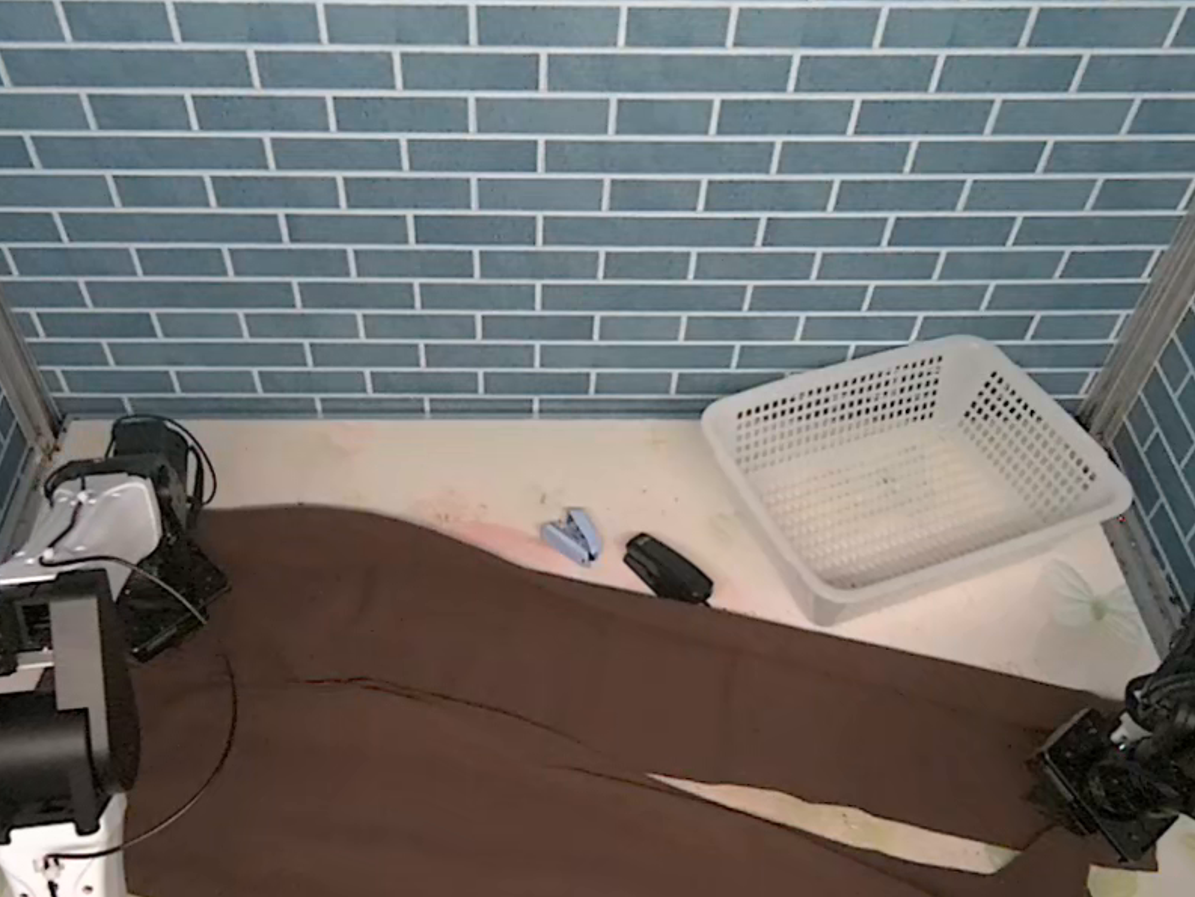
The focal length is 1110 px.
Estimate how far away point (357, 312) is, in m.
1.163
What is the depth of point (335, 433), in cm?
122.2
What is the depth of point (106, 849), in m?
0.622
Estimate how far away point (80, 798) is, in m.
0.600
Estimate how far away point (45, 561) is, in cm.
63.7
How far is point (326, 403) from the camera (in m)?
1.263
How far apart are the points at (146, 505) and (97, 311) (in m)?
0.479
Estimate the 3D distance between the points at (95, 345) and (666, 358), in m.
0.617
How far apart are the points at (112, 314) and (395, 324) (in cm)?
29.6
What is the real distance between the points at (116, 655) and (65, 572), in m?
0.055
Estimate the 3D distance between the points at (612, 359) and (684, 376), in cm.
8.4
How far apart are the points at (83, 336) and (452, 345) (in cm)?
39.1
